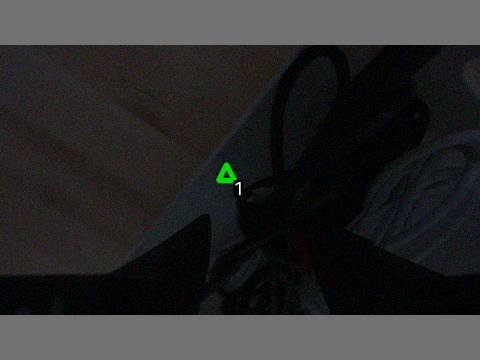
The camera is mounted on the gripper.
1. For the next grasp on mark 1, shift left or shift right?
left
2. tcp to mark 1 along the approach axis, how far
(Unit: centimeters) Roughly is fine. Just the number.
4
